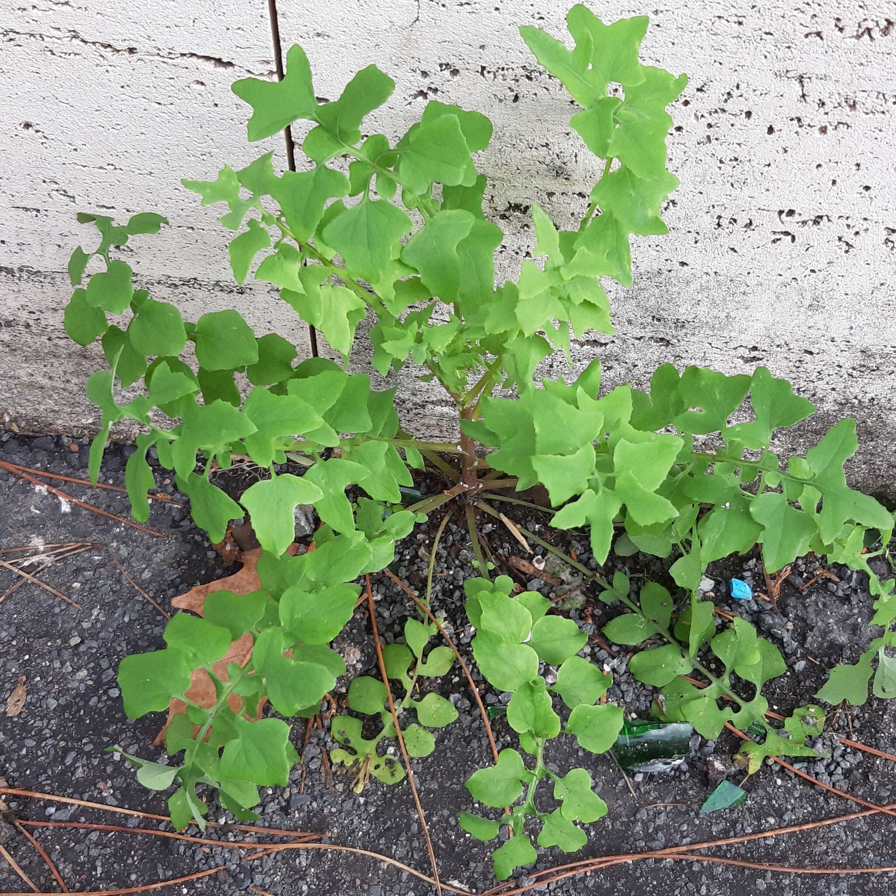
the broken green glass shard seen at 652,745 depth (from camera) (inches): 23.6
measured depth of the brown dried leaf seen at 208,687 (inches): 23.2
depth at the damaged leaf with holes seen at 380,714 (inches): 23.8
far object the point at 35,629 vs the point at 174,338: point at 35,629
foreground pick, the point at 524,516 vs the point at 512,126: point at 512,126
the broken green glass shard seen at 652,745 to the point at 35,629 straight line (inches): 13.1
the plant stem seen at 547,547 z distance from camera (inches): 25.1
